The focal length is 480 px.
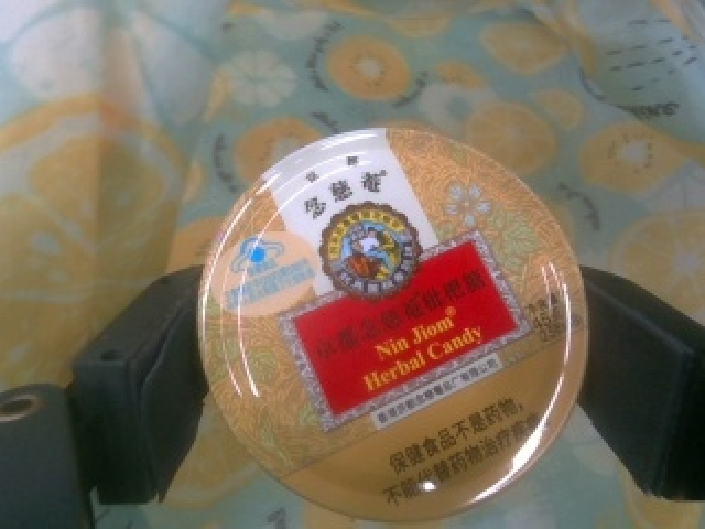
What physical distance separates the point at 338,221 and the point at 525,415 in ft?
0.135

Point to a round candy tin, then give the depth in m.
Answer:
(391, 331), 0.073 m

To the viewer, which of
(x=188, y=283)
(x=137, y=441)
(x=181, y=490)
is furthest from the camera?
(x=181, y=490)

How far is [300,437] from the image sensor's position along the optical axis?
6.9 centimetres

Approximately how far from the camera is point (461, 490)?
2.74 inches

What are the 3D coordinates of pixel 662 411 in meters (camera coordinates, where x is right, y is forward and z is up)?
(0.044, 0.069, -0.021)

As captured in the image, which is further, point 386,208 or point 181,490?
point 181,490

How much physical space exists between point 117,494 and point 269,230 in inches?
1.69

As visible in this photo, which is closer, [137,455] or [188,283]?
[137,455]

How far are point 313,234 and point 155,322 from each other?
0.027m

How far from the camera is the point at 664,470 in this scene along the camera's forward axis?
0.069 m

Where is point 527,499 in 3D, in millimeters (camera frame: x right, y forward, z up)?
(60, 165, -81)

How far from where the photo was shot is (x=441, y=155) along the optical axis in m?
0.080

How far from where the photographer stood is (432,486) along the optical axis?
0.227 ft

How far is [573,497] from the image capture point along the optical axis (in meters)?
0.168

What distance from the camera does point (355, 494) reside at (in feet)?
0.224

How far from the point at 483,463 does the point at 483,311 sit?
0.073ft

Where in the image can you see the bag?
(71,199)

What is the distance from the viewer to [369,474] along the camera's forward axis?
0.226ft
